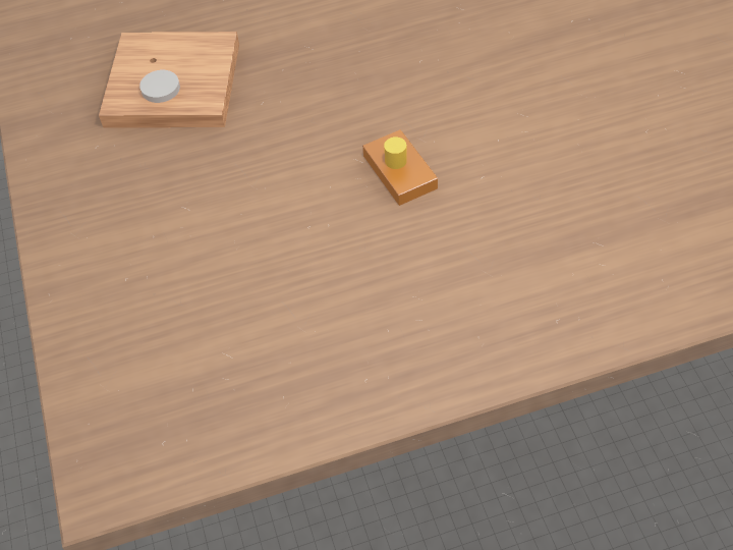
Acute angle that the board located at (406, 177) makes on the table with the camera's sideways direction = 62 degrees
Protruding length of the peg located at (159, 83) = 0.007 m
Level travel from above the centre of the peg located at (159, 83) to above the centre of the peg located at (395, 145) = 0.250 m
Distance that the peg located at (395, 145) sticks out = 0.021 m
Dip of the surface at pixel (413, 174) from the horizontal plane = 0 degrees
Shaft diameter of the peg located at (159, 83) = 0.038 m
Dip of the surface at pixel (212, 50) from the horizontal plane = 0 degrees
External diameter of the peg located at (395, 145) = 0.020 m
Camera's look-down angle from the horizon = 54 degrees
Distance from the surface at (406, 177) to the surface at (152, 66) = 0.294 m
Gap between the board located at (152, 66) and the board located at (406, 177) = 0.141 m
